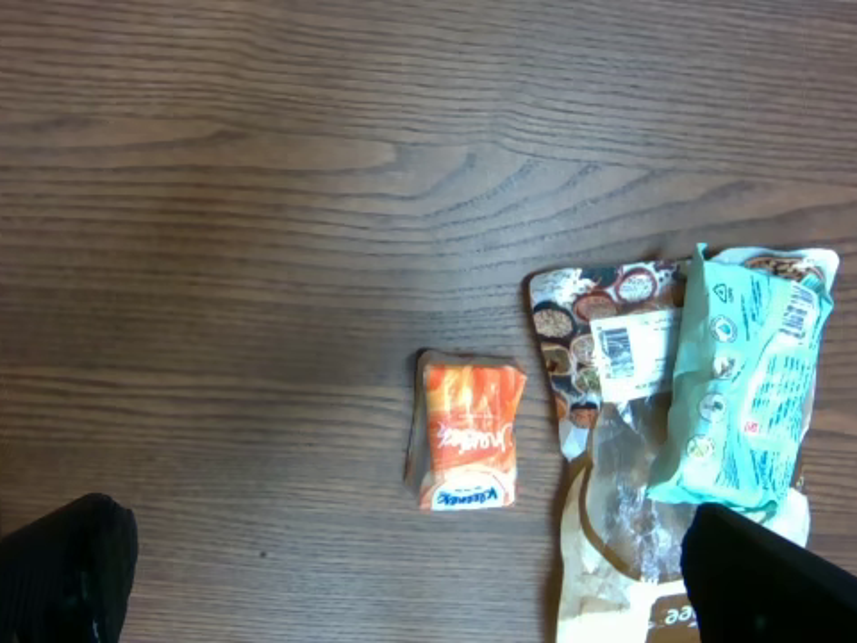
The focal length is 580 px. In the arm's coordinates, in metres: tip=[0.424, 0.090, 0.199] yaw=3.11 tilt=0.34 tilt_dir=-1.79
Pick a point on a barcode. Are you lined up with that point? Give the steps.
Barcode: at (613, 338)
Spot straight below the gripper: (374, 340)
Gap right in the picture ≈ 0.114 m
Gap up in the picture ≈ 0.006 m
Picture right, in the arm's axes = (cos(yaw), sin(yaw)) = (cos(3.11), sin(3.11)) = (-1.000, 0.032)
Picture up, in the arm's axes = (-sin(yaw), cos(yaw)) = (-0.032, -1.000)
Move = gap right × picture right + gap up × picture up = 0.114 × (-1.000, 0.032) + 0.006 × (-0.032, -1.000) = (-0.114, -0.002) m
Goal = tip + move = (0.424, 0.090) + (-0.114, -0.002) = (0.310, 0.088) m
Distance to move = √((-0.114)² + (-0.002)²) = 0.114 m
Lined up (within 0.02 m)? 0.114 ≥ 0.02, so no
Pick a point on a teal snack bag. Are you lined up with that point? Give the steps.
Teal snack bag: at (756, 302)
Spot straight below the gripper: (374, 340)
Gap right in the picture ≈ 0.173 m
Gap up in the picture ≈ 0.024 m
Picture right, in the arm's axes = (cos(yaw), sin(yaw)) = (cos(3.11), sin(3.11)) = (-1.000, 0.032)
Picture up, in the arm's axes = (-sin(yaw), cos(yaw)) = (-0.032, -1.000)
Move = gap right × picture right + gap up × picture up = 0.173 × (-1.000, 0.032) + 0.024 × (-0.032, -1.000) = (-0.174, -0.018) m
Goal = tip + move = (0.424, 0.090) + (-0.174, -0.018) = (0.250, 0.072) m
Distance to move = √((-0.174)² + (-0.018)²) = 0.175 m
Lined up (within 0.02 m)? 0.175 ≥ 0.02, so no
